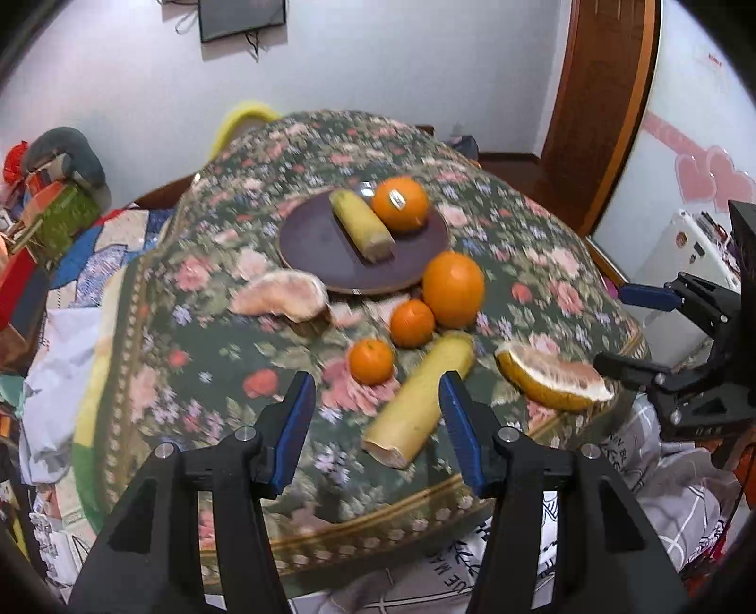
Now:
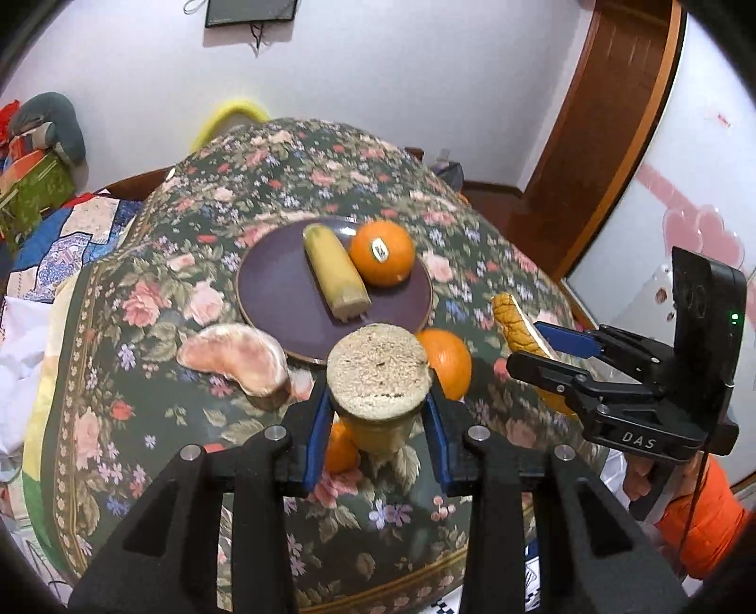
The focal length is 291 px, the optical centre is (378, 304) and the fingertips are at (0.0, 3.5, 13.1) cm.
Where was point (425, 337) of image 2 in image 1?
[439, 258]
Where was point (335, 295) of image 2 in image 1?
[363, 240]
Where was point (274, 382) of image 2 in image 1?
[318, 306]
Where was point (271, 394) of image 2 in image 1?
[316, 317]
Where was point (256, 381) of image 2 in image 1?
[302, 307]
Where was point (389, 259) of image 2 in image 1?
[406, 206]
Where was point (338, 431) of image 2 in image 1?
[374, 346]
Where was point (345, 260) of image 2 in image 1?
[369, 213]
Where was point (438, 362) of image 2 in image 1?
[453, 273]
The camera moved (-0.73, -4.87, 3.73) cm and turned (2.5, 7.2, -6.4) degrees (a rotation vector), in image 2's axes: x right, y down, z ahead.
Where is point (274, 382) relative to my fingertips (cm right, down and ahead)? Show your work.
Match in image 1: (318, 306)
Lens distortion: too large to triangulate
Depth by eye ≈ 18.1 cm
Right of the camera ≈ -7.0 cm
Down from the camera ≈ 5.3 cm
From the fingertips = (right, down, depth) - fingertips = (-7.0, 5.3, 18.1) - (0.0, 3.5, 13.1) = (-7.0, 1.8, 5.0) cm
Is that point where the fingertips would close? no
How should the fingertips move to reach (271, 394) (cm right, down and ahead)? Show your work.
Match in image 1: (316, 317)
Lens distortion: too large to triangulate
Depth by eye ≈ 18.2 cm
Right of the camera ≈ -7.3 cm
Down from the camera ≈ 6.2 cm
From the fingertips = (right, down, depth) - fingertips = (-7.3, 6.2, 18.2) - (0.0, 3.5, 13.1) = (-7.3, 2.7, 5.1) cm
Is that point where the fingertips would close? no
